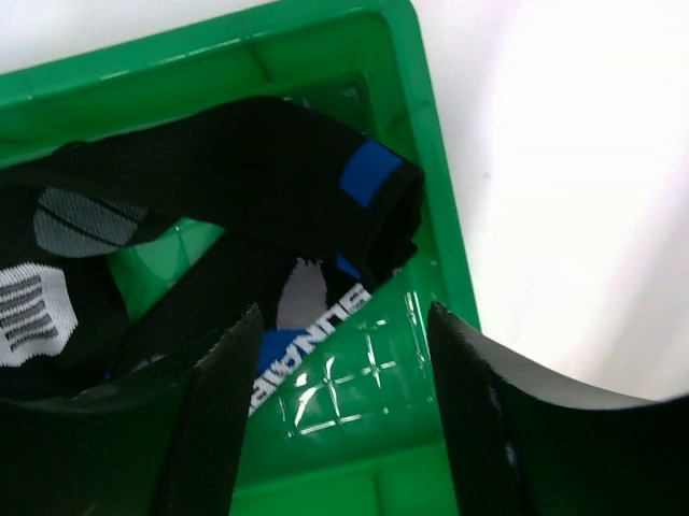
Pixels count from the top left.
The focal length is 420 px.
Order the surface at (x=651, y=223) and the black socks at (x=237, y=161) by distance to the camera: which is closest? black socks at (x=237, y=161)
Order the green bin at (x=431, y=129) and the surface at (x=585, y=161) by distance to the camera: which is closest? green bin at (x=431, y=129)
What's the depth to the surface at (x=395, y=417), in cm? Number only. 24.7
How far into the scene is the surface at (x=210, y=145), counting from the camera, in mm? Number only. 182
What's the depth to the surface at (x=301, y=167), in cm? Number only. 17.9
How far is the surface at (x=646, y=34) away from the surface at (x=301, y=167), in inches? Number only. 7.9
